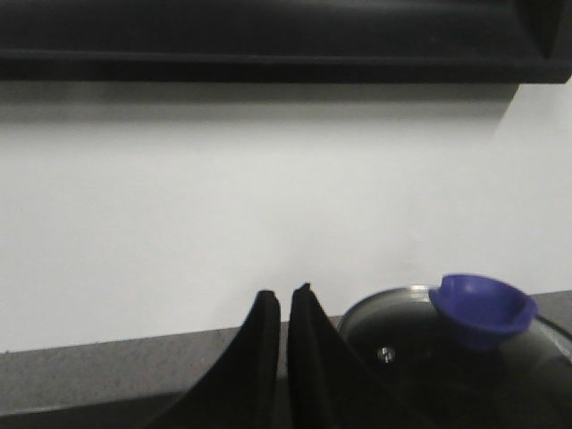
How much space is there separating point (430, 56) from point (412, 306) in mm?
235

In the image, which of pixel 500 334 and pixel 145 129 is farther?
pixel 145 129

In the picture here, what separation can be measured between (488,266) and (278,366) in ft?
1.87

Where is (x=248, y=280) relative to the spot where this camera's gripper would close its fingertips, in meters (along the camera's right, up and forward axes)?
(-0.045, -0.065, 0.400)

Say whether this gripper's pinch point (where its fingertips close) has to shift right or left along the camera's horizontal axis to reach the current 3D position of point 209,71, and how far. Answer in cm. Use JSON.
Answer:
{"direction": "left", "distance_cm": 6.5}

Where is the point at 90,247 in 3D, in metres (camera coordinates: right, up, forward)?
(-0.203, -0.052, 0.459)

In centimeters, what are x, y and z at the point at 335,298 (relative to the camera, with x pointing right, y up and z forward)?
(6.2, -12.8, 55.3)

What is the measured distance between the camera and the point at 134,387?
0.45 metres

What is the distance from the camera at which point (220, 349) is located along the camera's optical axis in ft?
1.65

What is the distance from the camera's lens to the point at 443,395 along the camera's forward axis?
0.24 meters

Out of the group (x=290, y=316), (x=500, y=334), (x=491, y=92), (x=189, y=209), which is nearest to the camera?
(x=290, y=316)

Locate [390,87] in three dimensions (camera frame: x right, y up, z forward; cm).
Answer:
(11.3, 11.9, 48.1)

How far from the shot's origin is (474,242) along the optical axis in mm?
569

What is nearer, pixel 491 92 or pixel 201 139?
pixel 201 139

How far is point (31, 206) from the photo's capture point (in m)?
0.43

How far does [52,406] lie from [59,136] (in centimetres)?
25.6

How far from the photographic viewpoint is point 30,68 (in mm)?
345

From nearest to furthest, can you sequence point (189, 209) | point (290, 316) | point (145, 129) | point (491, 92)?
point (290, 316), point (145, 129), point (189, 209), point (491, 92)

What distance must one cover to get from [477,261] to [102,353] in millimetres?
470

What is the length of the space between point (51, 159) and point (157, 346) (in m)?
0.23

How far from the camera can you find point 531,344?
28.2cm

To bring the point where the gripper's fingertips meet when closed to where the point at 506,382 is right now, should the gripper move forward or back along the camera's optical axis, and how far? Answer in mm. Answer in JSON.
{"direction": "forward", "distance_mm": 132}

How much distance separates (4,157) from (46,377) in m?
0.23

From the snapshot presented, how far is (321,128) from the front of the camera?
47.6 cm

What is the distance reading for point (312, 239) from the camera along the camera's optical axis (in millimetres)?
515

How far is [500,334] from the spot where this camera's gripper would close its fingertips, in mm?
169

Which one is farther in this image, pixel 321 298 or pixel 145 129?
pixel 321 298
